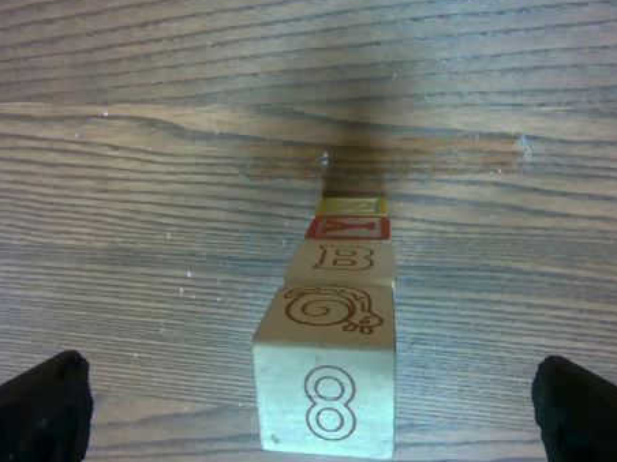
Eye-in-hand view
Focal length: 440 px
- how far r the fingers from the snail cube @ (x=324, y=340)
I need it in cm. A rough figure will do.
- Around 1 cm to the snail cube @ (x=324, y=340).
